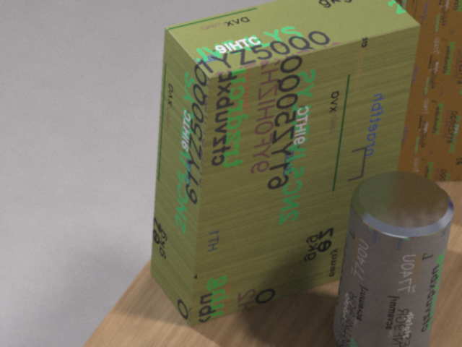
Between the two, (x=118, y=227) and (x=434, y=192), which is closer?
(x=434, y=192)

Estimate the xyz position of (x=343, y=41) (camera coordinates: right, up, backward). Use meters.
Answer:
(0.071, 0.083, -1.151)

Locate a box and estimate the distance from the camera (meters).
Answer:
(272, 145), 1.173 meters

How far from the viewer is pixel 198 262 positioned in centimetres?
120.4

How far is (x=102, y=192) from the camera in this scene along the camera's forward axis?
8.212 feet

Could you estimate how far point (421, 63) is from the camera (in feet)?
4.312

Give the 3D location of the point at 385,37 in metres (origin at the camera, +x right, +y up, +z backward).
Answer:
(0.099, 0.087, -1.165)

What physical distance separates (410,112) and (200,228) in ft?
0.763

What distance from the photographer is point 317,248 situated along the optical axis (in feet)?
4.116

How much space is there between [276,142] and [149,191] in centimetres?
134.7

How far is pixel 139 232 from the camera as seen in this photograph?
2.442 m

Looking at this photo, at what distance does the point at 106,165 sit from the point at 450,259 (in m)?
1.284

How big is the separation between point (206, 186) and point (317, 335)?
14.8 cm

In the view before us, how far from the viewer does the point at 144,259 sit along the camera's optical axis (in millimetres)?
2400

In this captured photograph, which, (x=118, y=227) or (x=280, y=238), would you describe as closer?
(x=280, y=238)

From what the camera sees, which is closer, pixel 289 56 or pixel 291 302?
pixel 289 56

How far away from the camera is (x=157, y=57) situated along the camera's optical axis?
277.0 cm

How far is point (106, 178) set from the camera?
99.56 inches
